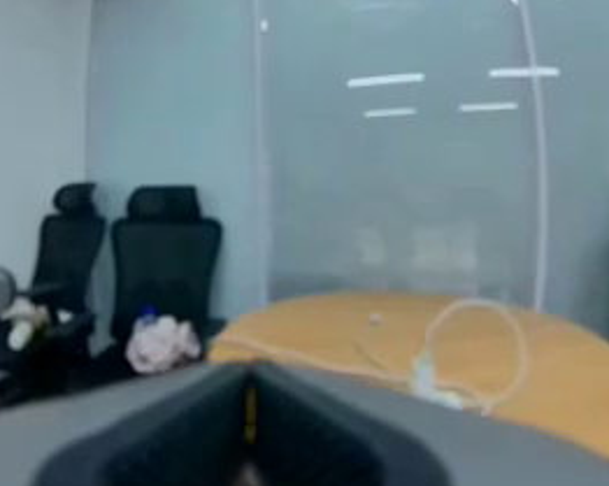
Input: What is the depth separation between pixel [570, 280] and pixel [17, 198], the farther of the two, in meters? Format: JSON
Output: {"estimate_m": 0.3}
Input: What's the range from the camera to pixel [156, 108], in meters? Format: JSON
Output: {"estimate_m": 1.5}
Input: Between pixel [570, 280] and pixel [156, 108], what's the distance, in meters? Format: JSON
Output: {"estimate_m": 1.9}
